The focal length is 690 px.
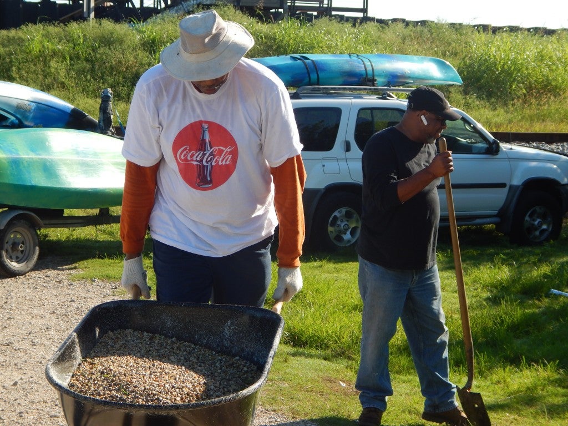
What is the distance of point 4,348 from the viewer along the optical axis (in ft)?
18.2

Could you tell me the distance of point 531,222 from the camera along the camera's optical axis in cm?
950

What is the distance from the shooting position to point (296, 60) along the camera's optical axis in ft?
31.6

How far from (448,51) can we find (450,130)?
60.6 ft

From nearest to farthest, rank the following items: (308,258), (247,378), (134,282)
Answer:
(247,378), (134,282), (308,258)

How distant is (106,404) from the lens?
6.56ft

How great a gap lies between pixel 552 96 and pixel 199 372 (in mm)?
22627

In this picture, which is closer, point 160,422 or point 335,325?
point 160,422

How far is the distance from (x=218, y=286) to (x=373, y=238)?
110 cm

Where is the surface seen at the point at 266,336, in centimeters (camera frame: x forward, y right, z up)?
(273, -7, -49)

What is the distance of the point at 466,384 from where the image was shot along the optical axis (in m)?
4.00

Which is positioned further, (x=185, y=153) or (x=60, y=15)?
(x=60, y=15)

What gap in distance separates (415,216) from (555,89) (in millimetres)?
21469

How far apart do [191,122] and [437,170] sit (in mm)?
1332

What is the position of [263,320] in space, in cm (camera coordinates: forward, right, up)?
(272, -8, -42)

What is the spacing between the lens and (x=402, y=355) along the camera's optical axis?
5332 mm

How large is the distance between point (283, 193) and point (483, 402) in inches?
79.4

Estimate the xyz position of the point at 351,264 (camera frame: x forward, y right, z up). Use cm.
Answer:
(833, 81, -63)

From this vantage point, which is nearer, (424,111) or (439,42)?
(424,111)

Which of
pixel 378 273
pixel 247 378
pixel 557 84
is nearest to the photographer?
pixel 247 378

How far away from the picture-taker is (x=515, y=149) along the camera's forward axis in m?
9.37

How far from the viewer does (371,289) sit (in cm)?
395

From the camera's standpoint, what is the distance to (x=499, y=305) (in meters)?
6.58
